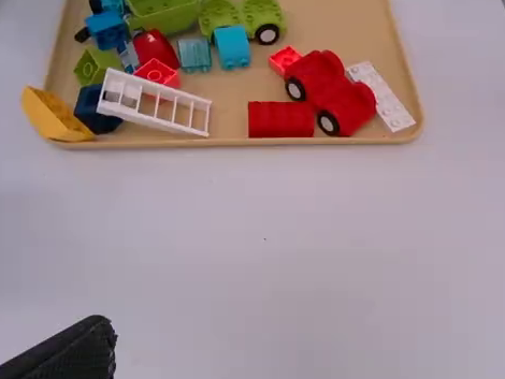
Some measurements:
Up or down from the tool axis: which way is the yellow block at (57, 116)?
down

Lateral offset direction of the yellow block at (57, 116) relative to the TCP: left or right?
left

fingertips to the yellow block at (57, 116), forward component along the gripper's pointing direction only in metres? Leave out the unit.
0.273

